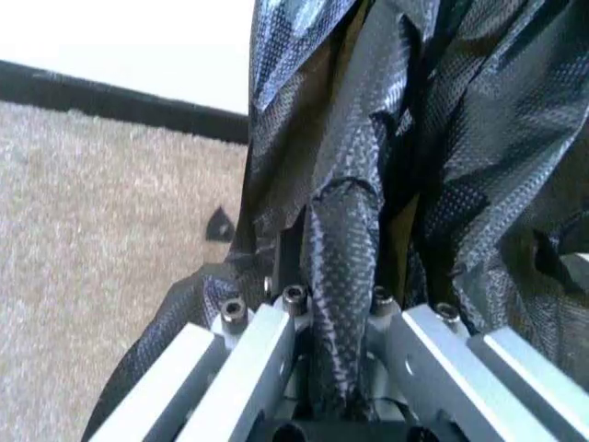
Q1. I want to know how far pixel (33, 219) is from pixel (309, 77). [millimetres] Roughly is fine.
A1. Between pixel (33, 219) and pixel (309, 77), the distance is 423 millimeters.

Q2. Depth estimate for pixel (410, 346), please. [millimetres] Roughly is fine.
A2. The distance from the camera to pixel (410, 346) is 78 millimeters.

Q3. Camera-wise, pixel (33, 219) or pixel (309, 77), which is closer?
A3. Of the two, pixel (33, 219) and pixel (309, 77), the one nearest the camera is pixel (309, 77).

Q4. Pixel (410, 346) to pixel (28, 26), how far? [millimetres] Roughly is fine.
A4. The estimated distance from pixel (28, 26) to pixel (410, 346) is 496 millimeters.

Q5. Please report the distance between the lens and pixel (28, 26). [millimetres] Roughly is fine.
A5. Along the camera's viewing axis, pixel (28, 26) is 359 millimeters out.

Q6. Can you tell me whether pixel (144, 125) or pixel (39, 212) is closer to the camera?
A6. In the depth comparison of pixel (144, 125) and pixel (39, 212), the closer one is pixel (39, 212).

